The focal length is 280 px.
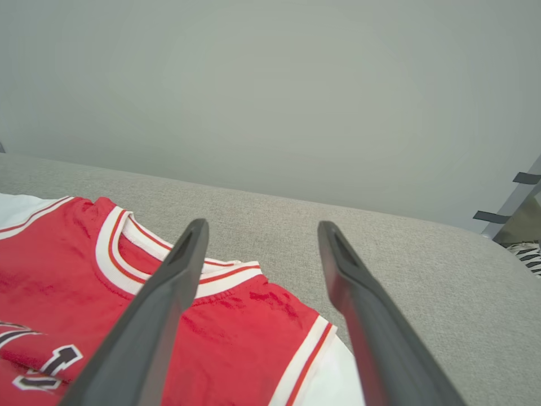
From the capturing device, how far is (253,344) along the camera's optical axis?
189mm

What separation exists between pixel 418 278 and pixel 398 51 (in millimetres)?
335

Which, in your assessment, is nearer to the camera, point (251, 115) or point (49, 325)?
point (49, 325)

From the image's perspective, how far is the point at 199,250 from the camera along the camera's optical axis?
9.4cm

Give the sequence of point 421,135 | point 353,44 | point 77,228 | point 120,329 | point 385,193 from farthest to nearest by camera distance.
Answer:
point 385,193, point 421,135, point 353,44, point 77,228, point 120,329

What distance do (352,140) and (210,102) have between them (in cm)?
27.0

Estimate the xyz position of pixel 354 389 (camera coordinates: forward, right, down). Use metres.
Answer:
(0.188, 0.056, 0.126)

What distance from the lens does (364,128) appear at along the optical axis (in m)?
0.49

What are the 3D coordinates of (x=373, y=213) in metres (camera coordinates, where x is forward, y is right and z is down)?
(0.400, 0.145, 0.015)

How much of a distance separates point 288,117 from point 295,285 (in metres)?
0.34

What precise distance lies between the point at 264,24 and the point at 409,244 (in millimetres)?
379

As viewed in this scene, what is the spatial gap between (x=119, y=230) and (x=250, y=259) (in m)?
0.13

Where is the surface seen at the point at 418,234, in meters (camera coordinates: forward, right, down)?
(0.361, 0.188, 0.041)

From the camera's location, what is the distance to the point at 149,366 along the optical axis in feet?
0.19

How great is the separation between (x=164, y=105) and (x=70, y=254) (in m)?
0.37

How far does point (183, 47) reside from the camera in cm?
45.7

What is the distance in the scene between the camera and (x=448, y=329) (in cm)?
24.3

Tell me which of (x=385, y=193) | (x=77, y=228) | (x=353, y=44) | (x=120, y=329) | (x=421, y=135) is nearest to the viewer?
(x=120, y=329)

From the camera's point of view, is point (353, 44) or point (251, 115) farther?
point (251, 115)

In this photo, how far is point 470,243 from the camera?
1.198 feet

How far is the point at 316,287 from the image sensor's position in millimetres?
254

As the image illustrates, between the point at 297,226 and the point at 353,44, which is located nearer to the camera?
the point at 297,226

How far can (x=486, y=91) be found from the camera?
43.5 centimetres
